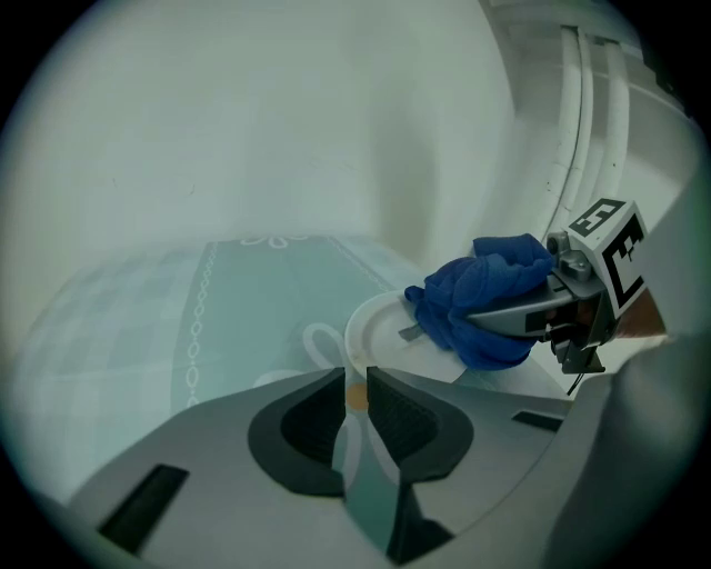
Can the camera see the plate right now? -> Yes.
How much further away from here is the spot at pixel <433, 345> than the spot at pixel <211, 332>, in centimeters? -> 4.1
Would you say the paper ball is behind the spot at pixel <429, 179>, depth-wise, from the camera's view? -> No paper ball visible.
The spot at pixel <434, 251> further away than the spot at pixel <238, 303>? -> Yes.
